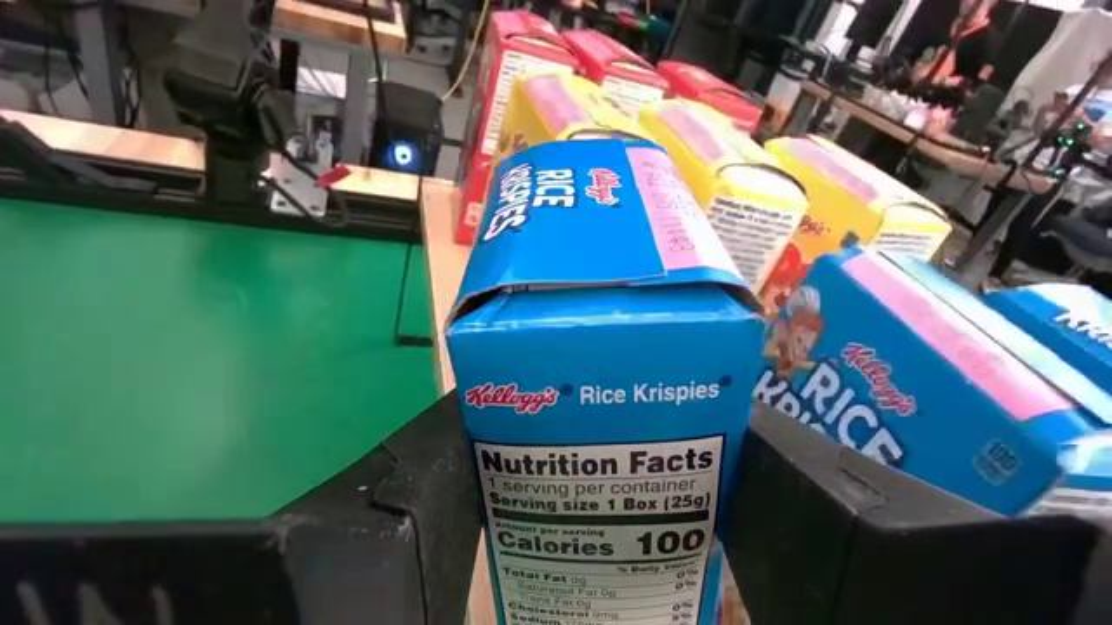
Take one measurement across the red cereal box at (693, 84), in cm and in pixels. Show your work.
Real size ≈ 7.2 cm
Edges: (658, 67), (760, 118)
Size in pixels = √((760 - 658)² + (118 - 67)²) = 114 px
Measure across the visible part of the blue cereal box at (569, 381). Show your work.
Real size ≈ 4.0 cm
Edges: (457, 381), (751, 381)
Size in pixels = 751 - 457 = 294 px
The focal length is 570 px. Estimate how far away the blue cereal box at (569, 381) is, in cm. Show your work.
Depth = focal length × real size / size in pixels = 570 × 4.0 / 294 = 7.8 cm
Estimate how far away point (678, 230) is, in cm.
8.5
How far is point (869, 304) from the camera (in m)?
0.13
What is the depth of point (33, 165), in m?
0.48
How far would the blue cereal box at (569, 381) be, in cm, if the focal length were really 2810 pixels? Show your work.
Depth = focal length × real size / size in pixels = 2810 × 4.0 / 294 = 38.2 cm
